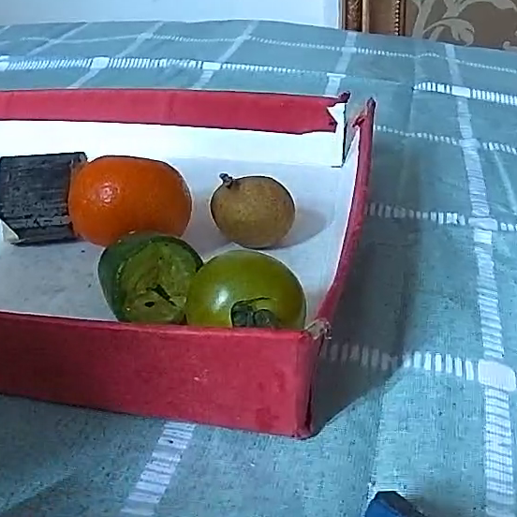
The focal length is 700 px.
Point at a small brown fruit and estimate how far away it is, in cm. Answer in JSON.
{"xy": [252, 207], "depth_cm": 25.2}
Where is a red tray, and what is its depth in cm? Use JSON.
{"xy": [18, 341], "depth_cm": 18.6}
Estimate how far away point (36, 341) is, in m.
0.184
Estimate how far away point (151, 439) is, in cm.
18.9
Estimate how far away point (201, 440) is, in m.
0.187
